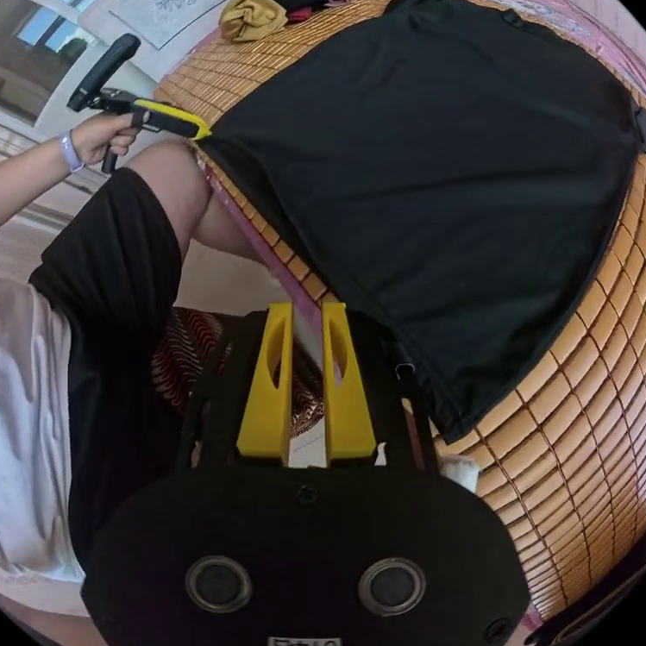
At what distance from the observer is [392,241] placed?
0.162 meters

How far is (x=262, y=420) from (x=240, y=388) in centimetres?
1.4

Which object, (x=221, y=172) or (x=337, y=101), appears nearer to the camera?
(x=337, y=101)

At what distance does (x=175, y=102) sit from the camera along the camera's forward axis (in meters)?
0.339

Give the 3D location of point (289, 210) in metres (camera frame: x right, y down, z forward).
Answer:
(-0.029, -0.097, 0.192)

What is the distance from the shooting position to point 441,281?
0.493ft

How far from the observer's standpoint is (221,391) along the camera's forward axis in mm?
72

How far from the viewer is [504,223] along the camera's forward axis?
0.443ft

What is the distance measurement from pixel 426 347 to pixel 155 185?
0.370 meters

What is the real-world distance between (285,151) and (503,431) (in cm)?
29.8

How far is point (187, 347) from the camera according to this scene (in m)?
0.339

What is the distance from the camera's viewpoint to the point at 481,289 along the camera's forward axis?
14.1 cm

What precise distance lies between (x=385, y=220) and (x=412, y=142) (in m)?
0.080

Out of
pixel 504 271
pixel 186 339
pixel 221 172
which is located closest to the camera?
pixel 504 271

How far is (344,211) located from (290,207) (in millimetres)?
50

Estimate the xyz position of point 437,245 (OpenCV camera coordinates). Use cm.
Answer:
(8.0, -5.2, 15.2)

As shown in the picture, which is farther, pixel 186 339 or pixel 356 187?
pixel 186 339

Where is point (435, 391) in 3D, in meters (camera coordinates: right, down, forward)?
(0.074, 0.045, 0.147)

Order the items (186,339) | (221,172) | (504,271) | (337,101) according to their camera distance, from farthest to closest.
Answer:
(186,339)
(221,172)
(337,101)
(504,271)

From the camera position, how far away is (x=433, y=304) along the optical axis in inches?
5.97

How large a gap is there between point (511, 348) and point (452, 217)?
0.098m

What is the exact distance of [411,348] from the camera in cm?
15.6

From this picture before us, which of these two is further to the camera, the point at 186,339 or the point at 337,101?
the point at 186,339
